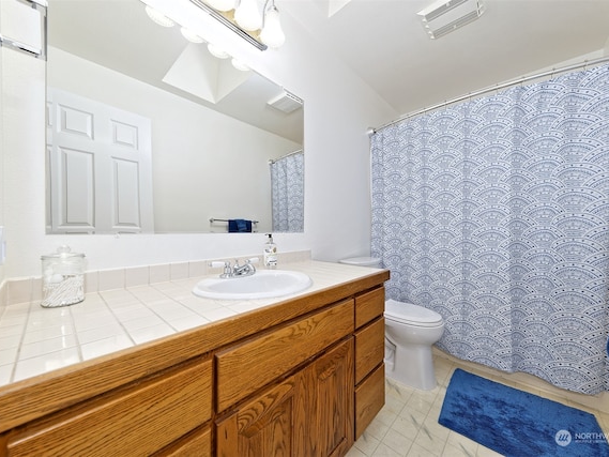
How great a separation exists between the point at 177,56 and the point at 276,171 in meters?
0.71

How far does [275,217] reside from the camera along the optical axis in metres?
1.46

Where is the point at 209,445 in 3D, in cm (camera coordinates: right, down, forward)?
(-22, 50, 55)

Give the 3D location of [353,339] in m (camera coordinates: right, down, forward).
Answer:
(0.19, 0.46, 1.02)

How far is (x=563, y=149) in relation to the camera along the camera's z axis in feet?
4.73

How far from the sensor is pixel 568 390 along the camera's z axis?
147 centimetres

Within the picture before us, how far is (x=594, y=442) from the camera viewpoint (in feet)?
4.01

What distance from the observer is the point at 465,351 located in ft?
5.67

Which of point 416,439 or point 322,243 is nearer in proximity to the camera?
point 416,439

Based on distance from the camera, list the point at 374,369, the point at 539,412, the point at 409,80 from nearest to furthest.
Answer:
the point at 374,369
the point at 539,412
the point at 409,80

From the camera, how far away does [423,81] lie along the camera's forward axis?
2.28 m

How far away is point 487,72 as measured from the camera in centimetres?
215

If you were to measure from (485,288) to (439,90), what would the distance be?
6.13 feet

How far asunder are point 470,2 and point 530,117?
74 cm

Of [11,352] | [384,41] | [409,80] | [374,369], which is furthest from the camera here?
[409,80]

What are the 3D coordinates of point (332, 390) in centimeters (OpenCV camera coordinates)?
(10, 59, 90)

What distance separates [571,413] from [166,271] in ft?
7.17

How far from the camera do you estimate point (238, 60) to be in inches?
48.7

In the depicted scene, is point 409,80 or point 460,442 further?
point 409,80

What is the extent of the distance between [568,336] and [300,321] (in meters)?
1.64

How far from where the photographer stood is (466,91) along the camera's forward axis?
96.2 inches

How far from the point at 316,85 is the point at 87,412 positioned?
1.91 metres
